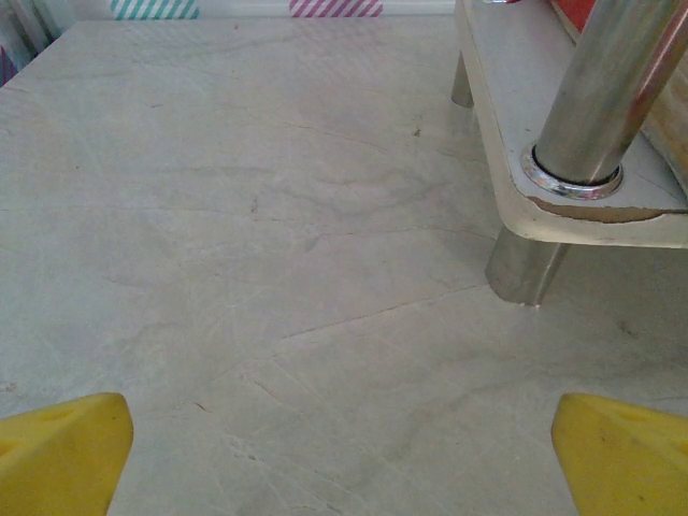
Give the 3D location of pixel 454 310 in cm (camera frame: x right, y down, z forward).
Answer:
(4.9, 2.1, 17.8)

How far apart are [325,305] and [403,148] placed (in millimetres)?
121

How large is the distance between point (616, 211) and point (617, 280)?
0.078 metres

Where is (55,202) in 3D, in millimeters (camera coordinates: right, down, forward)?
(-157, -31, 232)

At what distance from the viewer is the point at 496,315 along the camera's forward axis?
176mm

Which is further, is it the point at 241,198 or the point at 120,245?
the point at 241,198

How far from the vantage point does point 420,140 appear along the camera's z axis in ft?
0.851

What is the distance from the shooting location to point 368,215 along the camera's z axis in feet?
0.713

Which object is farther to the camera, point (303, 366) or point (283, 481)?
point (303, 366)

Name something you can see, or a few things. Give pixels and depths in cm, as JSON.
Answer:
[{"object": "chrome leg", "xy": [587, 86], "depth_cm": 11.2}]

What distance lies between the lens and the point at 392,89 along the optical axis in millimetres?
300

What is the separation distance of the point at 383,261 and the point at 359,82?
0.172 meters

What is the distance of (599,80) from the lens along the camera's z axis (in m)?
0.108

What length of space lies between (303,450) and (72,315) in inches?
4.66

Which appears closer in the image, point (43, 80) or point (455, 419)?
point (455, 419)

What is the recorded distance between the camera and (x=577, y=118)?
0.117 meters

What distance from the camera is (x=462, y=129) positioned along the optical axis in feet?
0.872

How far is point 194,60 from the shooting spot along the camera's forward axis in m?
0.340
